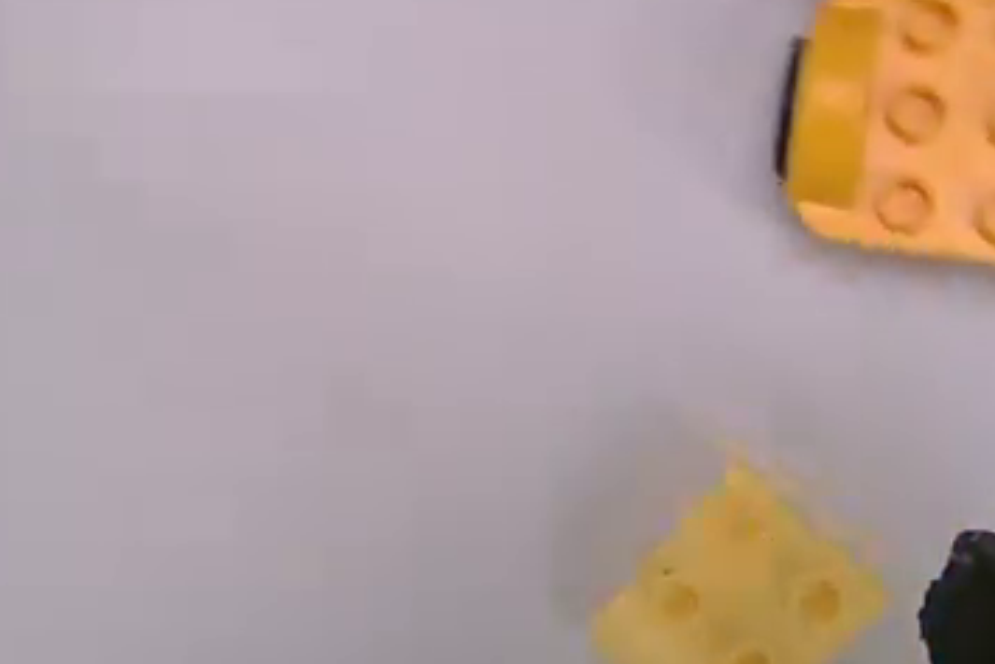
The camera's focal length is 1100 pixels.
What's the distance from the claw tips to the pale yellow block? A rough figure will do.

Around 0.12 m

